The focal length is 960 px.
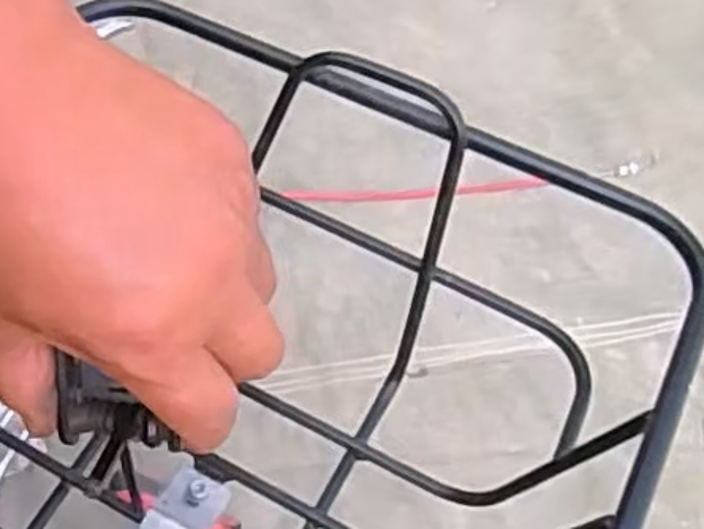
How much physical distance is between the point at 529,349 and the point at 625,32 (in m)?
0.441

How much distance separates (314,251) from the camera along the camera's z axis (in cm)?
92.9

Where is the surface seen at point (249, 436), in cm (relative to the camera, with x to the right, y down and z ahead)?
(-9.4, 15.1, 84.0)

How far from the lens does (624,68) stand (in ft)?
3.768

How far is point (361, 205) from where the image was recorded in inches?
38.25

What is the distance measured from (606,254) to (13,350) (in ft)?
2.641

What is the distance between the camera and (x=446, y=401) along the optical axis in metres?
0.888

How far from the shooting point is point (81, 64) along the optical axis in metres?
0.257

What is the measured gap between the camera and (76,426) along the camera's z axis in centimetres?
32.6

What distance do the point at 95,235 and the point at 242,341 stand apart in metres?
0.062

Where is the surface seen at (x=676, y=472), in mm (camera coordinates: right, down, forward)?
(270, 185, 912)

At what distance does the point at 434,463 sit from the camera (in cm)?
85.6

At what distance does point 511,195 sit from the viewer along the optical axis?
3.347ft

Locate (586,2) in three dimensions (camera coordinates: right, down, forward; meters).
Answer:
(0.244, -0.288, 1.199)

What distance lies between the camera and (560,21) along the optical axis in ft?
3.855
